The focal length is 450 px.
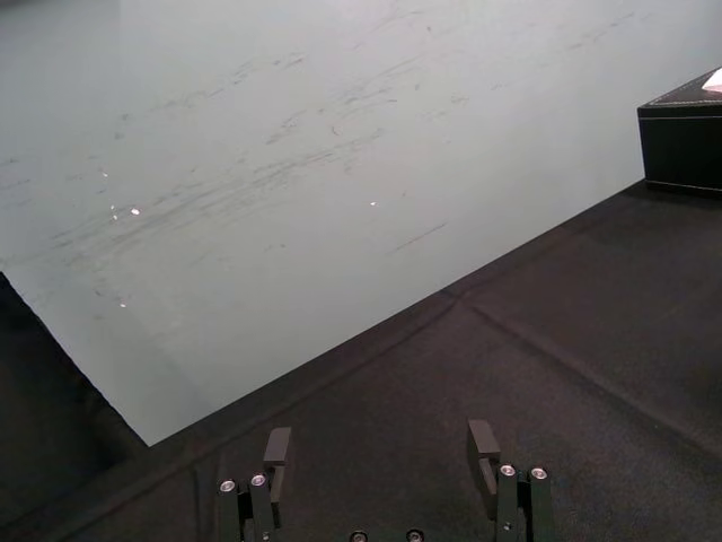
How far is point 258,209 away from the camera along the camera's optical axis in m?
0.653

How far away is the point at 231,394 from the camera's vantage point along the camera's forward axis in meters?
0.727

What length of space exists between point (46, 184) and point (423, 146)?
527 mm

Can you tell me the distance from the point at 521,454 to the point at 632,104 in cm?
77.7

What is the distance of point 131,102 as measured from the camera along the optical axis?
1.876ft

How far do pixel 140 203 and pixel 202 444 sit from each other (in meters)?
0.330

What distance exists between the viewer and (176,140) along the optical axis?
59.5 centimetres

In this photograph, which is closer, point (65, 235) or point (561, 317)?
point (561, 317)

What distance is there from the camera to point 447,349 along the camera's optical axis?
45.2 centimetres

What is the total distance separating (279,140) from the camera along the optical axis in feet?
2.080

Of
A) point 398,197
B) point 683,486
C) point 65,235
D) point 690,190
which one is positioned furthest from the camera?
point 398,197

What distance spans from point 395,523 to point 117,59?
23.83 inches

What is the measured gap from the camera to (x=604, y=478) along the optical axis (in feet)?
0.842

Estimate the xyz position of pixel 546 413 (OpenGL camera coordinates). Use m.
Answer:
(0.132, -0.104, -0.324)

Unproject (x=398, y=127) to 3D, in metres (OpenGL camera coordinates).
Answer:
(0.052, 0.220, -0.684)

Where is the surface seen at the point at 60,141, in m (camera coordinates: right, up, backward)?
(-0.386, 0.164, -0.562)

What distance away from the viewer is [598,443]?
280mm

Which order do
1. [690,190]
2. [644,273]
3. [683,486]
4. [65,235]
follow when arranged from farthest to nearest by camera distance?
[65,235]
[690,190]
[644,273]
[683,486]

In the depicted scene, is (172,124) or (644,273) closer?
(644,273)

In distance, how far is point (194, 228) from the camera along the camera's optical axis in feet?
2.074

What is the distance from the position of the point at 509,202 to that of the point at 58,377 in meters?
0.733

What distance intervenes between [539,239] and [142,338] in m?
0.572

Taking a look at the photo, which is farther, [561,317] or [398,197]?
[398,197]
